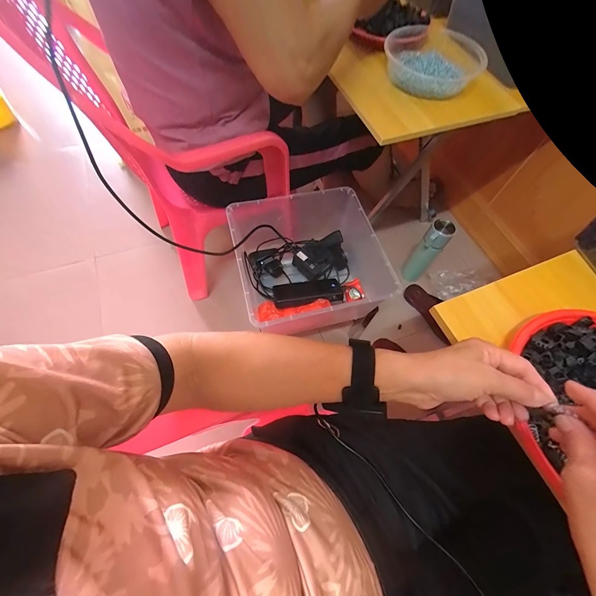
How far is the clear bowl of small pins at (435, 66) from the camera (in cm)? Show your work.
Edges: (387, 61), (488, 61)
Physical span ≈ 19.9 cm
Apparent span = 488 − 387 = 101 px
Focal length ≈ 290 px
Distance from the camera = focal length × physical span ÷ apparent span = 290 × 19.9 ÷ 101 = 57.1 cm
